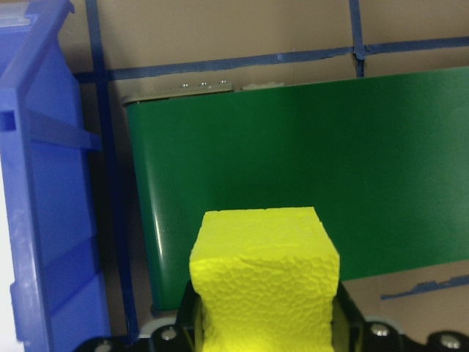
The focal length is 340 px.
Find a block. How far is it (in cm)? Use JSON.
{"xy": [264, 264], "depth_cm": 13.7}
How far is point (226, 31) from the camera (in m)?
0.307
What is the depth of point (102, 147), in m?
0.300
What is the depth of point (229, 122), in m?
0.245
